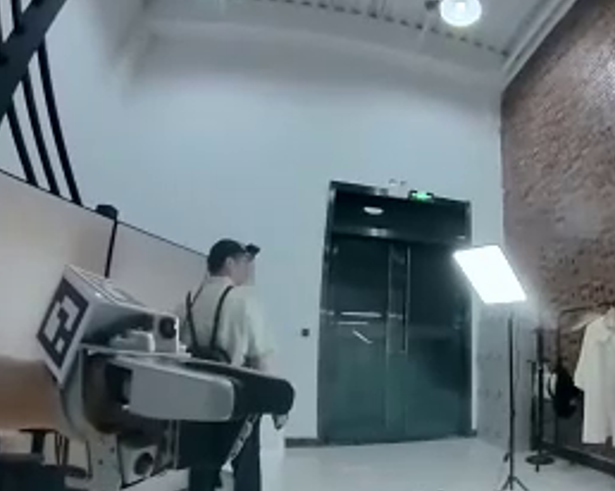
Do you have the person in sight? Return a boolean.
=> True
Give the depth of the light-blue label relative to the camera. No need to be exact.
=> Can't see any light-blue label
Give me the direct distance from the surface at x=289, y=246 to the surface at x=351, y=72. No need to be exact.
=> 2.6 m
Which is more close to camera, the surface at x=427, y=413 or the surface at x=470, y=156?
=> The surface at x=427, y=413
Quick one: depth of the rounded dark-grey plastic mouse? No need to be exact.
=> No rounded dark-grey plastic mouse in view
